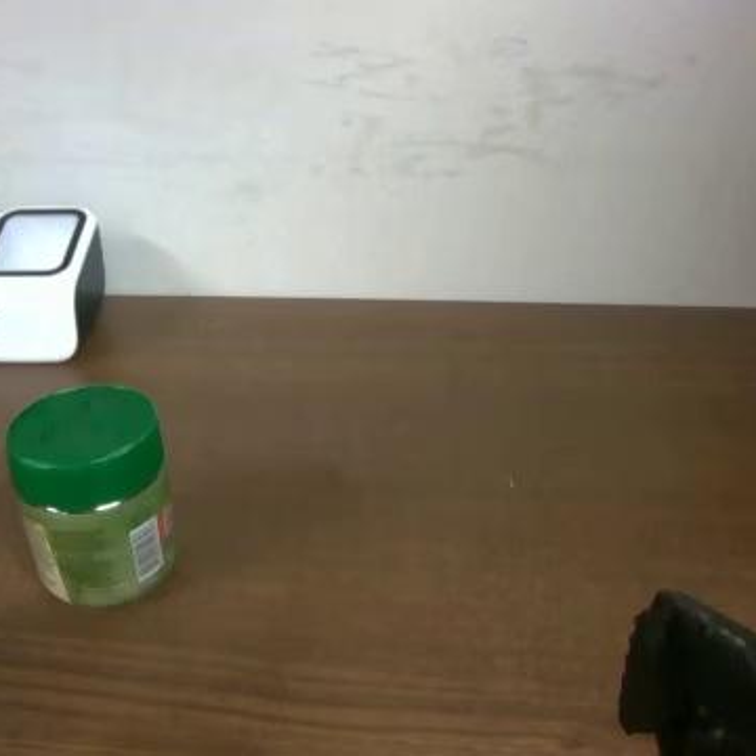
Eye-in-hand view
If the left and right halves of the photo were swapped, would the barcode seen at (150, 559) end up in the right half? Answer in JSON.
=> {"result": "yes"}
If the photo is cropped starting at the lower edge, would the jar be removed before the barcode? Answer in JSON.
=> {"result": "no"}
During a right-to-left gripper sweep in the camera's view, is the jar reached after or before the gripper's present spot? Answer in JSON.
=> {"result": "after"}
